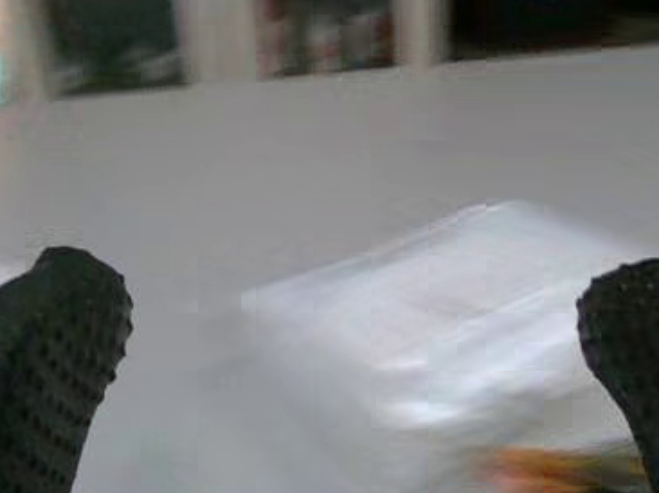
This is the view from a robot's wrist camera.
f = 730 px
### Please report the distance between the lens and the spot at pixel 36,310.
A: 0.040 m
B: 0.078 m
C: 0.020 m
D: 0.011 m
B

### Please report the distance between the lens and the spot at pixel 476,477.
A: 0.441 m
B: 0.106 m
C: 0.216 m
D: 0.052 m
C

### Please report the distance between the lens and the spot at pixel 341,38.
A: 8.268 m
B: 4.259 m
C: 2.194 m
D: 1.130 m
D

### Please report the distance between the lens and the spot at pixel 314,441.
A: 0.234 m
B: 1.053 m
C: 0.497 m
A

